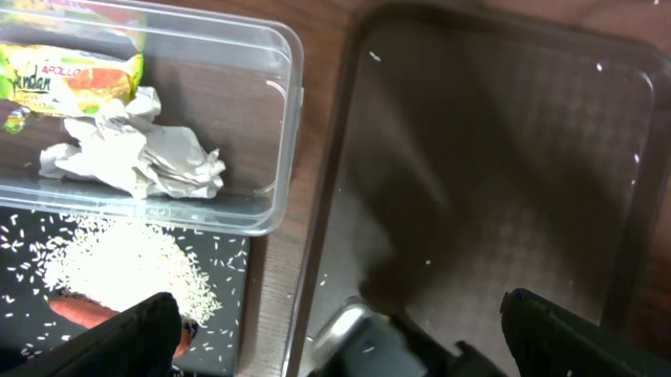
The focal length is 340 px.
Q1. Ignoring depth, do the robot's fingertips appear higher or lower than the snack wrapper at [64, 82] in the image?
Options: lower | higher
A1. lower

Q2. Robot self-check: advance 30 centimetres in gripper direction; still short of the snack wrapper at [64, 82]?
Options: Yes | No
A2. No

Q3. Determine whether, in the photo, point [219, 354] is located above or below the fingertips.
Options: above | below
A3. below

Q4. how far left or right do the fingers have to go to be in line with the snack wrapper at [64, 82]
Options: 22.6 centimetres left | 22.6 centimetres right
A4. 22.6 centimetres left

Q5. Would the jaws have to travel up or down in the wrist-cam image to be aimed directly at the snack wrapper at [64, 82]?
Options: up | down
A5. up

